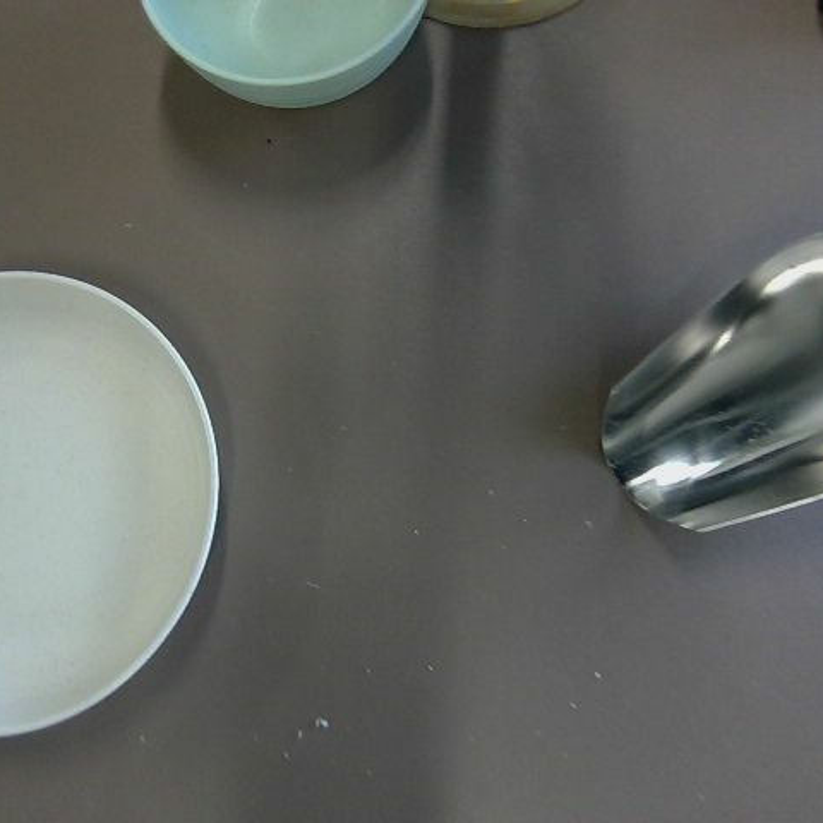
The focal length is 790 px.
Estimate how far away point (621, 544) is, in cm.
34.3
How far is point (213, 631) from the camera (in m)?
0.352
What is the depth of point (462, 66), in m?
0.387
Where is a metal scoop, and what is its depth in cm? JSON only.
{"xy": [780, 402], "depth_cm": 32.3}
